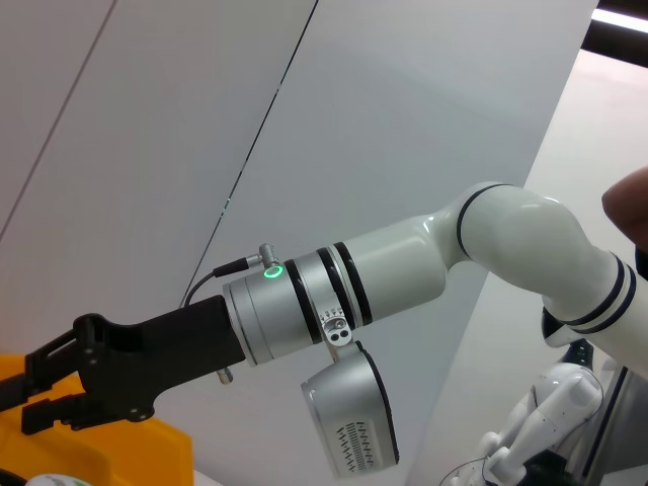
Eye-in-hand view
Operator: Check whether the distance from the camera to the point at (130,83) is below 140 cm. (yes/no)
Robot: yes
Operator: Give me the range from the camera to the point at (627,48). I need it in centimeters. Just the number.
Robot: 247.2
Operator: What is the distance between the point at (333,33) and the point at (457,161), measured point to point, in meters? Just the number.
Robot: 0.281
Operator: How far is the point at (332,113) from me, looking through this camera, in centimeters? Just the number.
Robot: 94.6
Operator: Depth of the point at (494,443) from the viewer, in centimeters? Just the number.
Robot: 203.4
